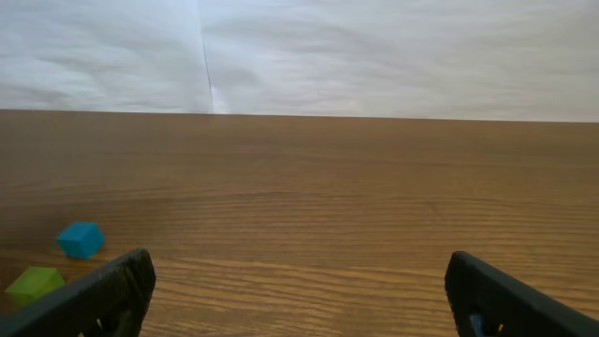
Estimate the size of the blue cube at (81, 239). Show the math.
Actual size ≈ 3.8 cm
Edges: (81, 222), (81, 258)
Size in the image = 258 - 222 = 36 px
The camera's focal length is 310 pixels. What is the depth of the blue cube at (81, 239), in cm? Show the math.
Depth = focal length × actual size / size in the image = 310 × 3.8 / 36 = 32.7 cm
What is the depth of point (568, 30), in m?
0.511
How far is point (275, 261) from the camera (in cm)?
31.9
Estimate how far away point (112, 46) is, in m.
0.591
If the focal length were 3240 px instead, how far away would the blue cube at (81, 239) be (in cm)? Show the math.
Depth = focal length × actual size / size in the image = 3240 × 3.8 / 36 = 342.0 cm
